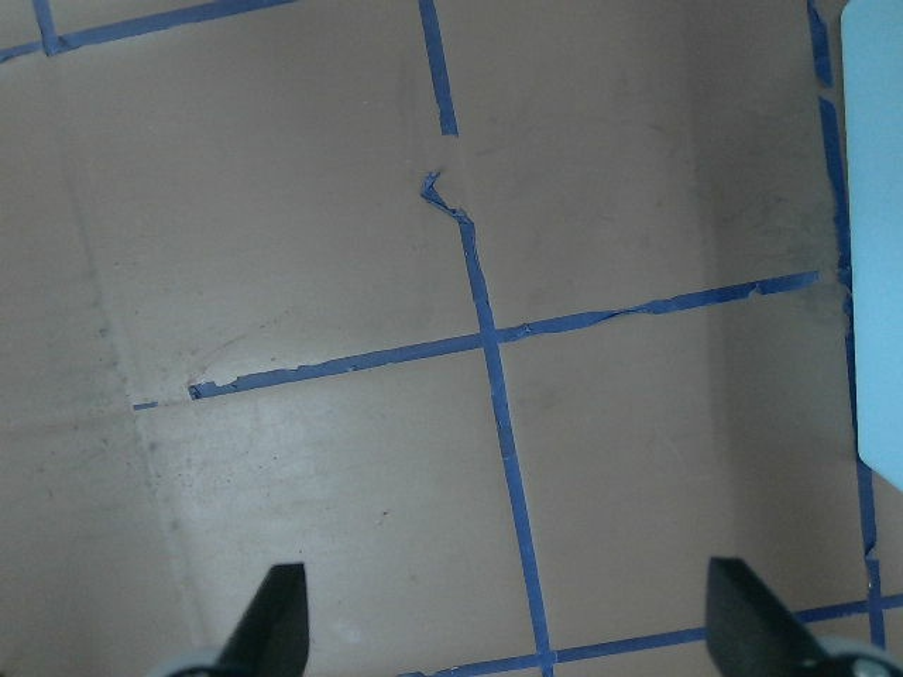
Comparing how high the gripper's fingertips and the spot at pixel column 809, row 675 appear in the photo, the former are higher.
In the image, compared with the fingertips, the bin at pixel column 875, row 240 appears higher.
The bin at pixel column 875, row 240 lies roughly 36.3 centimeters from the fingertips.
